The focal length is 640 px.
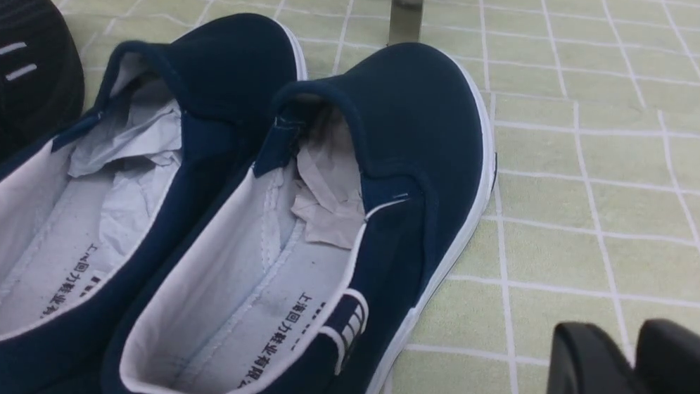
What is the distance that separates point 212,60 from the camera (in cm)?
24.8

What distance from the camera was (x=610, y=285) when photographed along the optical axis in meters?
0.27

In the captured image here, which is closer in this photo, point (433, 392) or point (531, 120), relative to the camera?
point (433, 392)

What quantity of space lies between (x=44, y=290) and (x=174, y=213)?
6.3 centimetres

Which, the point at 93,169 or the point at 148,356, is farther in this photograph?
the point at 93,169

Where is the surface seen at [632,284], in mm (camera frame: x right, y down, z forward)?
(120, 37, 271)

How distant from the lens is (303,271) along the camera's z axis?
0.25m

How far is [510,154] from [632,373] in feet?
0.79

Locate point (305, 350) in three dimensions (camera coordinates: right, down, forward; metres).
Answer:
(-0.011, 0.040, 0.163)

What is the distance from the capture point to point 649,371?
0.11m

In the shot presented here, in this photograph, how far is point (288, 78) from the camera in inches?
11.30

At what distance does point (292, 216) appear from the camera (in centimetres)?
26.2

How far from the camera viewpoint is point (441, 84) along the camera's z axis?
10.10 inches

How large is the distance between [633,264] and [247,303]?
6.60 inches

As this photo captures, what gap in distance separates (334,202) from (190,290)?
0.08 m

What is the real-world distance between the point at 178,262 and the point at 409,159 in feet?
0.28

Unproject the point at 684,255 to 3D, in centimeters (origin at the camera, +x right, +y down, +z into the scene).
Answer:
(14.9, 2.6, 28.4)

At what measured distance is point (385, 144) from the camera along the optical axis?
214mm

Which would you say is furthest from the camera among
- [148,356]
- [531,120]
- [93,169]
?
[531,120]

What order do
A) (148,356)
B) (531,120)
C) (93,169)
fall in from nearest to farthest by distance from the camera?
(148,356), (93,169), (531,120)

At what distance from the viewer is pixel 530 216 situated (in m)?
0.30

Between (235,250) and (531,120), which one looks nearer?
(235,250)

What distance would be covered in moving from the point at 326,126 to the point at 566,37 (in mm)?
221
